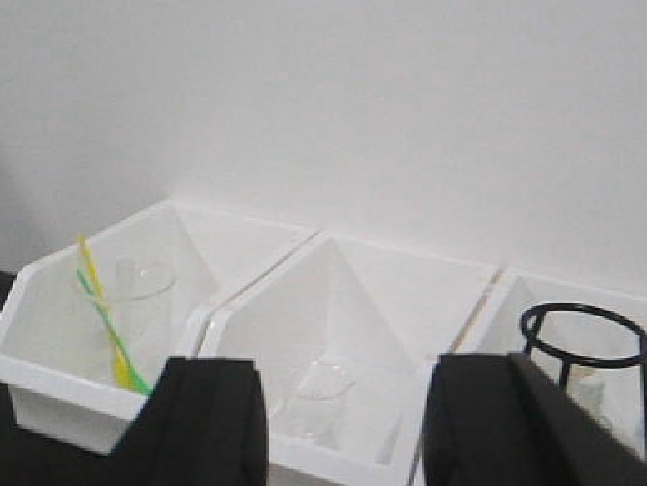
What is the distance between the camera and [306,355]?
683 millimetres

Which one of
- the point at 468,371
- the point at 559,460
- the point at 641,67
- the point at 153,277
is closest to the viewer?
the point at 559,460

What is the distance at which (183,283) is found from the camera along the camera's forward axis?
744 mm

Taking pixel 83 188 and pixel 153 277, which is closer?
pixel 153 277

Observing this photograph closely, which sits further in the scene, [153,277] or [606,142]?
[153,277]

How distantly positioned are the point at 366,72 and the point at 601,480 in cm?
59.0

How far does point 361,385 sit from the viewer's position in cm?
69.9

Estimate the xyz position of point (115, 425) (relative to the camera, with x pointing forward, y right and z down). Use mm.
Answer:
(568, -139, 122)

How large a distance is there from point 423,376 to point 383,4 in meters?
0.289

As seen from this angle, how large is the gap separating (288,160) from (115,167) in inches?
7.08

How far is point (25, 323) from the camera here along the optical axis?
597mm

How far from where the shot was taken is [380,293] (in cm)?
69.0

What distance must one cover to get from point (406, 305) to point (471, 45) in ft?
0.712

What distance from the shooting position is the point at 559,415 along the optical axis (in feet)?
0.311

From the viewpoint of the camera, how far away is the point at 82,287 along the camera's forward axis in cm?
64.1

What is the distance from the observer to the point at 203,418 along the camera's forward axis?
0.100m

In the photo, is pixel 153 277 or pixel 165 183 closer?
pixel 153 277

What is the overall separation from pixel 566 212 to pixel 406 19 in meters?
0.191

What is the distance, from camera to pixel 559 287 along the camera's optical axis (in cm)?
63.9

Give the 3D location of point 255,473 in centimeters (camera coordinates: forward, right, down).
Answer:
(10.3, -0.8, 2.8)

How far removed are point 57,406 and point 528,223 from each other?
1.210 ft

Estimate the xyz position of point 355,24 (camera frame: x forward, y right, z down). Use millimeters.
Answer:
(641, 25, -173)

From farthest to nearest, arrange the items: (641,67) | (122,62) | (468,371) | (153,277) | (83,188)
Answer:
1. (83,188)
2. (122,62)
3. (153,277)
4. (641,67)
5. (468,371)
